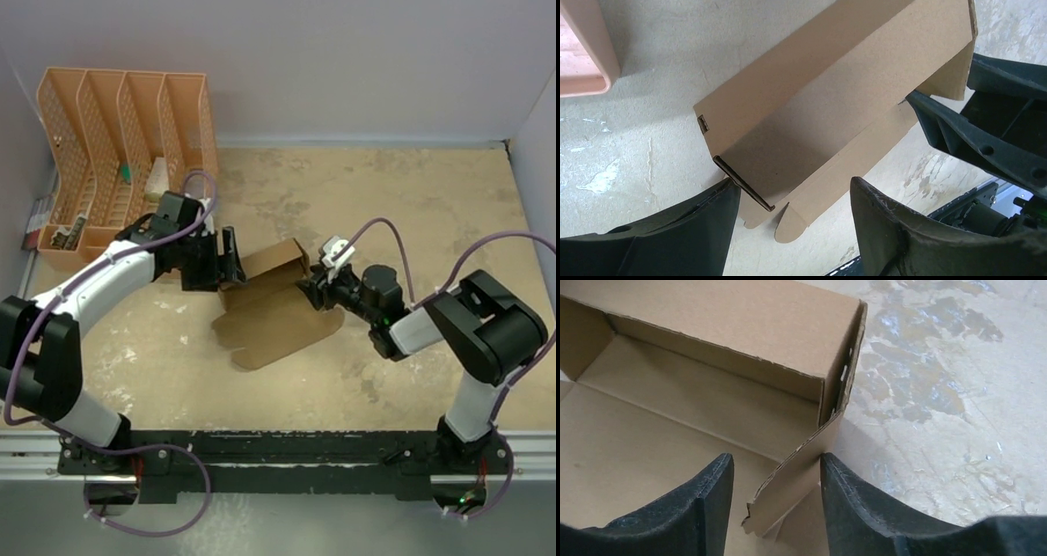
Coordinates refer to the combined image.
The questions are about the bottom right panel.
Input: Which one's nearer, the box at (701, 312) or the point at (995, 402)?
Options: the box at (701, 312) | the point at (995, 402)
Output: the box at (701, 312)
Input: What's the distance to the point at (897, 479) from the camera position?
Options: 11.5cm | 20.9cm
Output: 20.9cm
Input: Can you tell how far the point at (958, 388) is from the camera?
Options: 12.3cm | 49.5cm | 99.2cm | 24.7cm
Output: 24.7cm
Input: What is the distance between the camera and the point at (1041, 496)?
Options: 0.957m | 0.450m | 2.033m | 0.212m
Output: 0.212m
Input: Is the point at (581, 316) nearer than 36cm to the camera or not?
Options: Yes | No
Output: Yes
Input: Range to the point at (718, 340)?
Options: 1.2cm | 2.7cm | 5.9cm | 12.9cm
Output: 12.9cm
